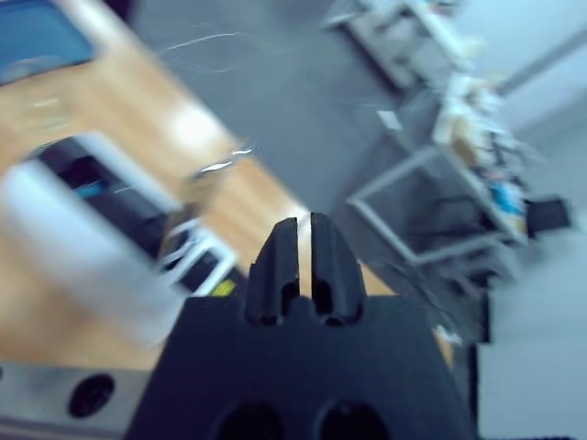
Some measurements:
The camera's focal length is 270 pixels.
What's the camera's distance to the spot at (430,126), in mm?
3475
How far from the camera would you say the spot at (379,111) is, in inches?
113.0
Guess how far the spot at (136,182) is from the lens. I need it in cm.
26.6
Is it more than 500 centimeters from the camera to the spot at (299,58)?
no
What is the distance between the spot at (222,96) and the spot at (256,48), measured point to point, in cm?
69.2
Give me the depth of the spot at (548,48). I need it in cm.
307.5
